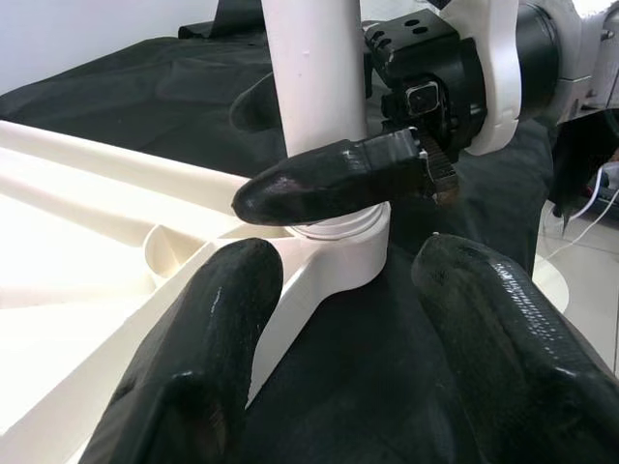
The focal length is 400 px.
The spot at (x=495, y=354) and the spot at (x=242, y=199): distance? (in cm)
9.9 centimetres

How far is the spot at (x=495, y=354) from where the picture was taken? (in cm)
6.5 centimetres

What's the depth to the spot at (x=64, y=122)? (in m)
0.431 metres

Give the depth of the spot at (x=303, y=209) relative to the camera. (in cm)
13.5 centimetres

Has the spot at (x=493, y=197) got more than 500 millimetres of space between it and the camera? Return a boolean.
false

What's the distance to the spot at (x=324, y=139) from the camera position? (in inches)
6.1 inches

